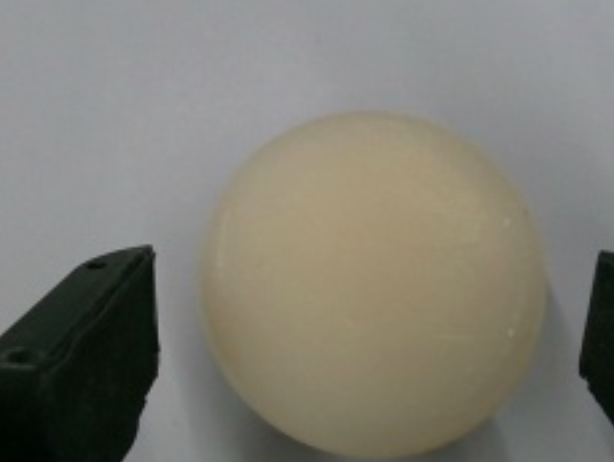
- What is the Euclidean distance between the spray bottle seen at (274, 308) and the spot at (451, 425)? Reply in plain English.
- This photo doesn't show any spray bottle.
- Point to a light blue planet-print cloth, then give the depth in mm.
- I don't see a light blue planet-print cloth.
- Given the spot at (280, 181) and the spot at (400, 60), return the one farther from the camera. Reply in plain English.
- Of the spot at (280, 181) and the spot at (400, 60), the one with the larger depth is the spot at (400, 60).
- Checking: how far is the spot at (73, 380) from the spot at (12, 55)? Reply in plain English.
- The estimated distance from the spot at (12, 55) to the spot at (73, 380) is 125 mm.
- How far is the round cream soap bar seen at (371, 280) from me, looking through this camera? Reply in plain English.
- In this image, the depth of the round cream soap bar seen at (371, 280) is roughly 104 mm.
